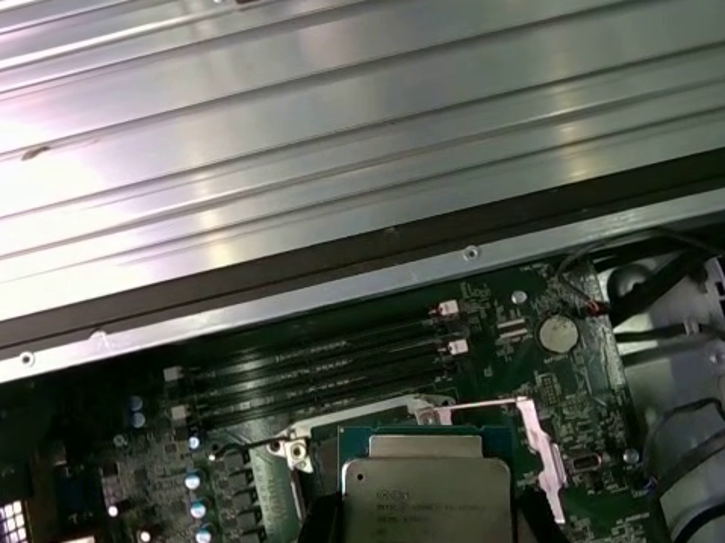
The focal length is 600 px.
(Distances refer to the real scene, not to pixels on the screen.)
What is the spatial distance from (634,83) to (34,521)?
403mm

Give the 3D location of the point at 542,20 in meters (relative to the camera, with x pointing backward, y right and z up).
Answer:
(-0.358, 0.109, 0.153)

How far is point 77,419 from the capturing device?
1.083 ft

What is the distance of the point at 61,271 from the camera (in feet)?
1.21

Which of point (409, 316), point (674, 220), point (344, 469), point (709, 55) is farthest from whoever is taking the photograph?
point (709, 55)

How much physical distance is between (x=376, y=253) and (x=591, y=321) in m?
0.19

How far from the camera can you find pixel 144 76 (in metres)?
0.38

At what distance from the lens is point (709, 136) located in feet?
1.13

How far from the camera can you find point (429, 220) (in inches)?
7.11

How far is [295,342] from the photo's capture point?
0.33m

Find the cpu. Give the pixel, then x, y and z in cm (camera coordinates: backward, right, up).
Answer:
(426, 533), at (-15.0, 1.6, -6.6)

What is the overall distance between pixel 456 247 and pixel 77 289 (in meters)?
0.27

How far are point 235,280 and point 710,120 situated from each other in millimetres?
308

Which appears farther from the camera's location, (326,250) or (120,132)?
(120,132)

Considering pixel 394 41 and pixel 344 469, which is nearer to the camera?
pixel 344 469

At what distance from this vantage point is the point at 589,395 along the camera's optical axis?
1.033 feet

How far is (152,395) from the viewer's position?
0.33 m

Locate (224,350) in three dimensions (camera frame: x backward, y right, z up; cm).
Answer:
(-32.9, -7.5, -4.3)
